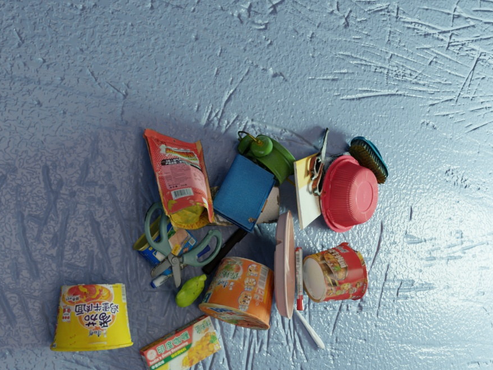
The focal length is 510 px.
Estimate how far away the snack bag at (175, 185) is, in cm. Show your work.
Opposite edges: (169, 136), (195, 229)
Actual size across the view ~ 18.6 cm
Size in pixels = sqrt((195 - 169)**2 + (229 - 136)**2) = 97 px
Depth = focal length * actual size / size in pixels = 510 * 18.6 / 97 = 97.8 cm
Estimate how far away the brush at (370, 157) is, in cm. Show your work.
Opposite edges: (351, 139), (388, 176)
Actual size across the view ~ 13.3 cm
Size in pixels = sqrt((388 - 351)**2 + (176 - 139)**2) = 52 px
Depth = focal length * actual size / size in pixels = 510 * 13.3 / 52 = 130.4 cm
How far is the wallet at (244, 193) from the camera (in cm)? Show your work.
Opposite edges: (258, 164), (229, 221)
Actual size across the view ~ 13.0 cm
Size in pixels = sqrt((258 - 229)**2 + (221 - 164)**2) = 64 px
Depth = focal length * actual size / size in pixels = 510 * 13.0 / 64 = 103.6 cm
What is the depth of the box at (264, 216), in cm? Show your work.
Opposite edges: (211, 193), (279, 193)
Actual size across the view ~ 14.6 cm
Size in pixels = 279 - 211 = 68 px
Depth = focal length * actual size / size in pixels = 510 * 14.6 / 68 = 109.5 cm
